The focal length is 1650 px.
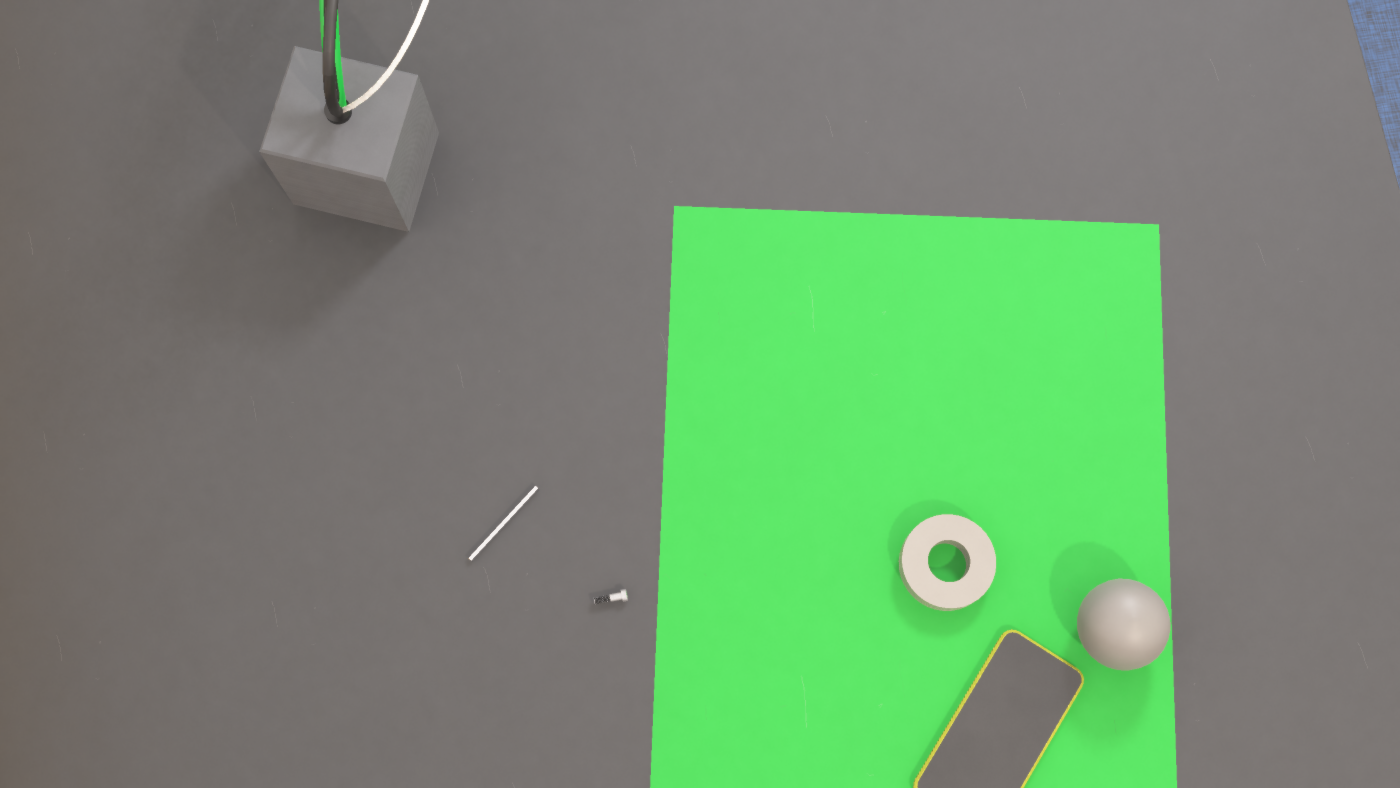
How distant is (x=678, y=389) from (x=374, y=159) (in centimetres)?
28.8

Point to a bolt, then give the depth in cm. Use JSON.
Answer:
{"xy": [612, 597], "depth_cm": 123.9}

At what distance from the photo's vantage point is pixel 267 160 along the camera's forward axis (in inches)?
48.10

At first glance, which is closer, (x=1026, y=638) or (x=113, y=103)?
(x=1026, y=638)

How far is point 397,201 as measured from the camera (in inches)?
49.25

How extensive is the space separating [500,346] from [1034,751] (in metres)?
0.507

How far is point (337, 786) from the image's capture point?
1.211 m

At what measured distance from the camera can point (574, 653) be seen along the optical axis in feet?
4.055

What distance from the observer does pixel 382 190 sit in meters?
1.224

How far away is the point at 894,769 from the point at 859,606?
0.401 feet

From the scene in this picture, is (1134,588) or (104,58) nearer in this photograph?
(1134,588)

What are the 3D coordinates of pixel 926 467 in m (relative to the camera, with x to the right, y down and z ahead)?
(0.174, 0.057, 1.273)

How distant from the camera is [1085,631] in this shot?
1200 millimetres

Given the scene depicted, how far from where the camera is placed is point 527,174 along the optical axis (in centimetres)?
132.5

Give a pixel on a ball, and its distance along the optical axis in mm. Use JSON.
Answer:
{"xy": [1123, 624], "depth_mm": 1181}

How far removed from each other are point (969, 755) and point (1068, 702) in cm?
8.4

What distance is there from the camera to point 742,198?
1.323 m

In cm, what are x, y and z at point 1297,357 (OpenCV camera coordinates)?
(46.9, -2.9, 129.8)
